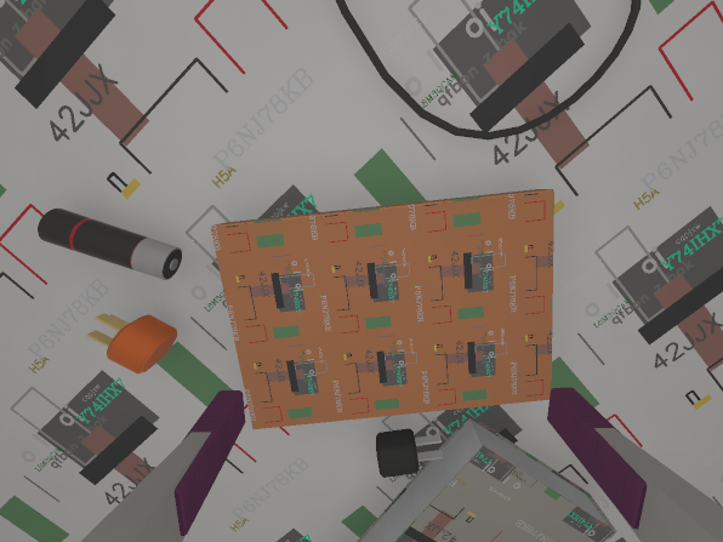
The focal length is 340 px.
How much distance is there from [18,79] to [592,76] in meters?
0.32

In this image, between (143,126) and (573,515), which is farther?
(573,515)

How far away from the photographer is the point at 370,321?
0.674ft

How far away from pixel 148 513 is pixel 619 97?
0.27 meters

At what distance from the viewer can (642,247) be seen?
21.2 centimetres

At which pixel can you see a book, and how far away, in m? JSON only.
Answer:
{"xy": [392, 307], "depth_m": 0.203}

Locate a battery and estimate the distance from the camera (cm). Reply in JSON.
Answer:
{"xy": [109, 243], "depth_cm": 19.7}

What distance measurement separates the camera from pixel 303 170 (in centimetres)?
20.5

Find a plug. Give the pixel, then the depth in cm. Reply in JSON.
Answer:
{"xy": [403, 451], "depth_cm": 22.5}

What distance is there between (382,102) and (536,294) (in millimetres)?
144

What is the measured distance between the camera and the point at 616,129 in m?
0.20

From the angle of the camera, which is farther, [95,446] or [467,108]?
[95,446]

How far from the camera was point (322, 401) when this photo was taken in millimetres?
219

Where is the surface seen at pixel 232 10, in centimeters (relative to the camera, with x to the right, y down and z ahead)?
(-7.0, -14.2, 18.6)

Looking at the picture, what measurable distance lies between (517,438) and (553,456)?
33mm

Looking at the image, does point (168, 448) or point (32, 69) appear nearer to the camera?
point (32, 69)

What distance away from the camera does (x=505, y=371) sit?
212 mm

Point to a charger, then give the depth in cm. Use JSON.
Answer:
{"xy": [136, 341], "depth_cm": 20.0}

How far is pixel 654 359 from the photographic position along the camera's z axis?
9.08 inches

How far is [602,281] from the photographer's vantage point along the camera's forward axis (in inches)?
8.59

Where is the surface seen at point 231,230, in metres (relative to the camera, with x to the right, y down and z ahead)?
(-0.073, -0.023, 0.194)
